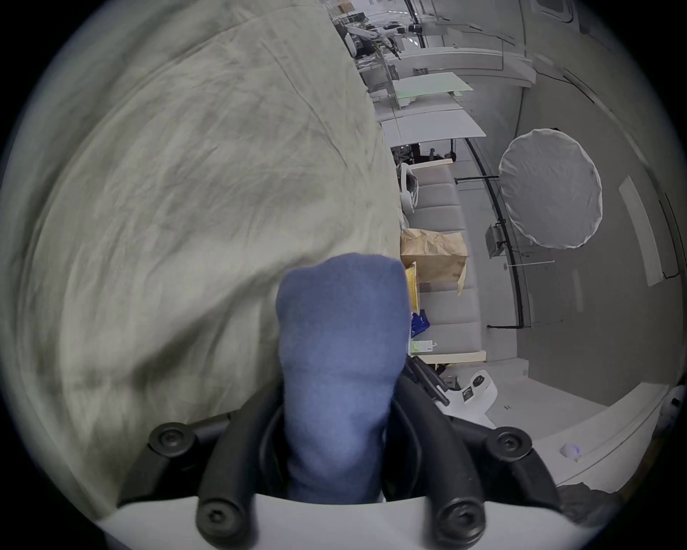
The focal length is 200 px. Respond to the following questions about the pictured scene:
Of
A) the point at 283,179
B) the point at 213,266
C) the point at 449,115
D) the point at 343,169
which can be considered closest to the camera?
the point at 213,266

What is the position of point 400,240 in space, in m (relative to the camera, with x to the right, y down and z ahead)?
(0.216, -0.138, 0.748)

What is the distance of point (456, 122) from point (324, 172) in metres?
3.393

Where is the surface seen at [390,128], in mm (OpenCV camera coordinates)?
(741, -2311, 2591)

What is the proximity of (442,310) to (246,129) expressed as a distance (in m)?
1.010

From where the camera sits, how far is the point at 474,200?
250.82 inches

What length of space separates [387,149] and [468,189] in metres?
7.960

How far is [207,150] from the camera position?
68 millimetres

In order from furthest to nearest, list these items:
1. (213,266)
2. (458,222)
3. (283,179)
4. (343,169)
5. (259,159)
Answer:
(458,222) > (343,169) > (283,179) > (259,159) > (213,266)

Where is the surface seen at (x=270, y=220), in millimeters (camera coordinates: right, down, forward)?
(-43, -33, 112)

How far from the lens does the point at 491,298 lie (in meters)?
5.519

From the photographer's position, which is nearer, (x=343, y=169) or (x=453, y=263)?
(x=343, y=169)

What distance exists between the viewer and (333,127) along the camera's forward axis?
0.214 meters

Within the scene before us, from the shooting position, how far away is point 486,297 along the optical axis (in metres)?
5.653

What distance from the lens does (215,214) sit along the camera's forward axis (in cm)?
7.8

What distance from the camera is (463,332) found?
827mm

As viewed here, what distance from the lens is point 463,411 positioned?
15.4 cm

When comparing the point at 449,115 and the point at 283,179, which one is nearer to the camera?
the point at 283,179

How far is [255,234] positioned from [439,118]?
3.605 m

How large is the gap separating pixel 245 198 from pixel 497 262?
7.560 m

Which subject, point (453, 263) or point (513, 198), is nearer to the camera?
point (453, 263)

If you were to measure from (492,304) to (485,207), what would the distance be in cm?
358.0

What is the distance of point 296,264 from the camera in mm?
134
